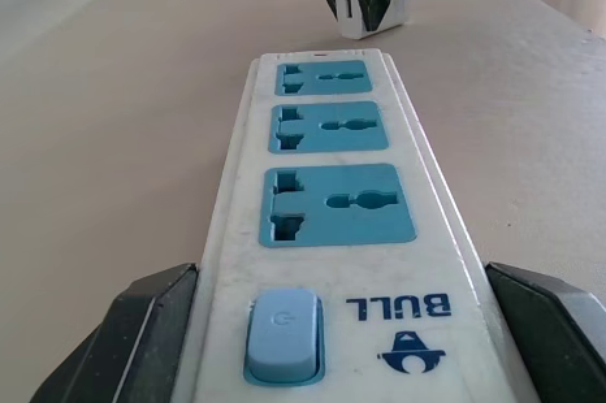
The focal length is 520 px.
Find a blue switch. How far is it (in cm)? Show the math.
Position in the image: (285, 319)
Edge pixels: (247, 337), (321, 337)
Size in the image = 321 - 247 = 74 px
True size ~ 1.2 cm
Distance = focal length * true size / size in the image = 520 * 1.2 / 74 = 8.4 cm
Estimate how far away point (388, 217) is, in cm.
11.0
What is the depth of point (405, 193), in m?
0.119
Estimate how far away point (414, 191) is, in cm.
12.0
